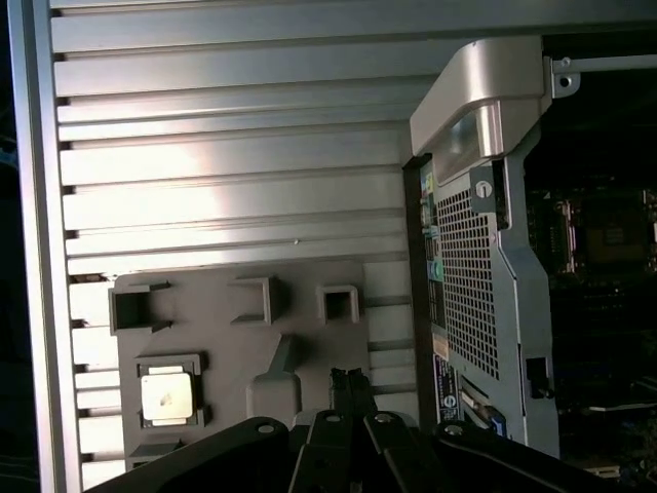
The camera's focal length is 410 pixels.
Looking through the camera, the cpu at 166,394 is about 34.0 cm away.
For the spot at 248,312 versus the case wall at 482,258, closer to the camera is the case wall at 482,258.
Between the spot at 537,196 and the spot at 529,260, the more distant from the lens is the spot at 537,196.
Along the camera's viewing axis, the spot at 408,376 is 36.5 cm out.
Seen from the camera, the spot at 299,175 lies at a depth of 36.3 cm.
The spot at 235,77 is at a depth of 36.3 cm.
Straight-line distance, the case wall at 482,258 to the spot at 235,77: 26.9 cm.
Relative to the camera, the spot at 364,35 sits at a depth of 36.5 cm.
